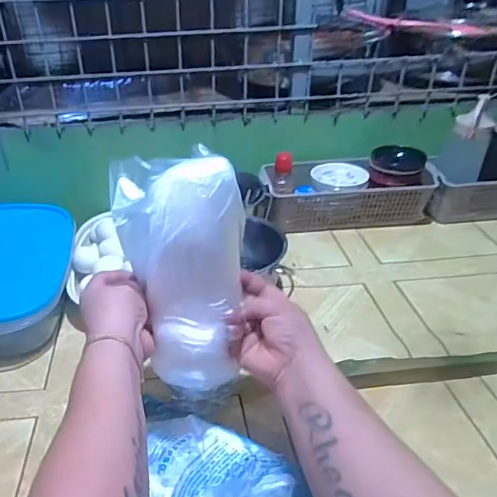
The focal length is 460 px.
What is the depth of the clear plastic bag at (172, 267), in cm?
47.5
